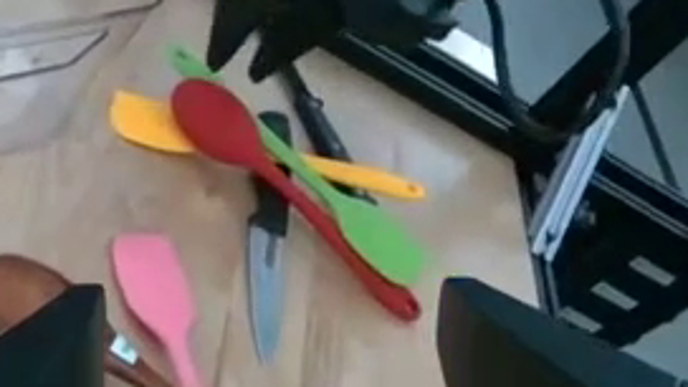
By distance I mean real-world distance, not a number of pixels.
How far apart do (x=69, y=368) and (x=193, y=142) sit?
40.6cm

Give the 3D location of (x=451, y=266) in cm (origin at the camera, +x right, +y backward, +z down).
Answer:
(7.0, -58.5, 5.0)

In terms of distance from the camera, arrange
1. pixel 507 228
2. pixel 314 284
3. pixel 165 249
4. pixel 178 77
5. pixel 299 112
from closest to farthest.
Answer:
pixel 165 249 < pixel 314 284 < pixel 178 77 < pixel 299 112 < pixel 507 228

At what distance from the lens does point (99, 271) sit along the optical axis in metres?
0.40

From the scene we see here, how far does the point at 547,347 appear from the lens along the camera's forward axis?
88 mm

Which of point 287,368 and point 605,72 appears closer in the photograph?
point 287,368

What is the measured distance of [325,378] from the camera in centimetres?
44.7

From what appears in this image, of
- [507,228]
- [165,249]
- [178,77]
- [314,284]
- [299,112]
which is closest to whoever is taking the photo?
[165,249]

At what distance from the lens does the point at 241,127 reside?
0.49 meters

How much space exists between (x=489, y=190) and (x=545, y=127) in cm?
8.0

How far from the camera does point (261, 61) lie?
0.51 metres

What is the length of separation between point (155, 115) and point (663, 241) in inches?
20.02

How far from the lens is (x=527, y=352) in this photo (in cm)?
8.8

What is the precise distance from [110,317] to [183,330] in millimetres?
37

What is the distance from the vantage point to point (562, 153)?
73.3 cm

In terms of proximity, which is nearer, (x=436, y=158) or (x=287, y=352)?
(x=287, y=352)

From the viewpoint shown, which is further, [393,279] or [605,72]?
[605,72]

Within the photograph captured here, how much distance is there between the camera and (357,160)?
1.975 feet

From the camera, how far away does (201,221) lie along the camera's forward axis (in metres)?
0.46

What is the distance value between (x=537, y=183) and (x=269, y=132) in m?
0.31

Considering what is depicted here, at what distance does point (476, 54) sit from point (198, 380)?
0.56 meters

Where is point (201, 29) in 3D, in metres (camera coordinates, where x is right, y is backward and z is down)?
(-0.106, -0.592, -0.121)

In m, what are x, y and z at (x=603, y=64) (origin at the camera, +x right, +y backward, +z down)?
(0.200, -0.691, -0.103)
